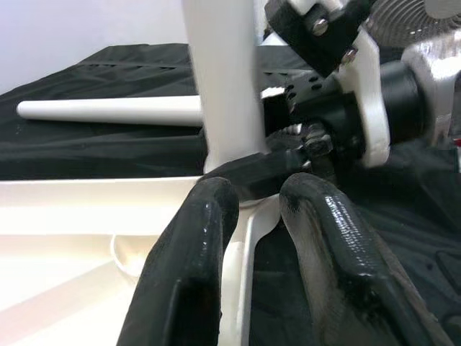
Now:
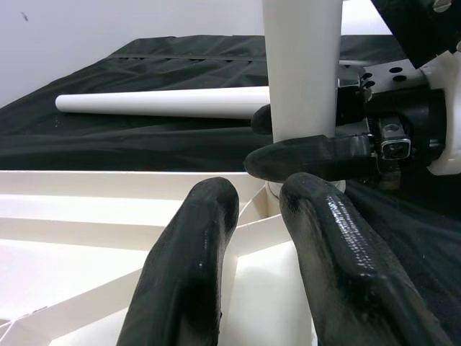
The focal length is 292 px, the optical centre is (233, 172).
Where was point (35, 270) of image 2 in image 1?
out of view
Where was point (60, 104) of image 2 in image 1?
[23, 110]
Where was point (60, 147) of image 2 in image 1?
[18, 155]
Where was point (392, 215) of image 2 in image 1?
hidden
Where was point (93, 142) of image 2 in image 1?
[54, 150]
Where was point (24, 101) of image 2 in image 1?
out of view
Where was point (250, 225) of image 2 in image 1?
hidden
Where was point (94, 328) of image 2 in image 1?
out of view
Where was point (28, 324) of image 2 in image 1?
out of view
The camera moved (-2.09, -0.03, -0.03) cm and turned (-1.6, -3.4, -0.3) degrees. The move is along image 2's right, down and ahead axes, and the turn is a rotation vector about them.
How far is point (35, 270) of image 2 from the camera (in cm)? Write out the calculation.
In image 1: out of view, so can't triangulate
Depth: about 22.0 cm
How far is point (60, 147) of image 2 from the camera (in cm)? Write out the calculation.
In image 1: (18, 155)
Lens distortion: small
Without the rotation = (18, 155) rotated by (1.6, 3.4, 0.3) degrees = (43, 147)
Disparity in x = 43 - 60 = -17 px
Pixels from centre = 43 - 233 = -190 px
Depth = (focal length * move right - pixels from centre * move ahead) / disparity = (292 * (-2.09) - (-190) * (-0.03)) / (-17) = (-610.28 - 5.7) / (-17) = -615.98 / (-17) = 36.2 cm
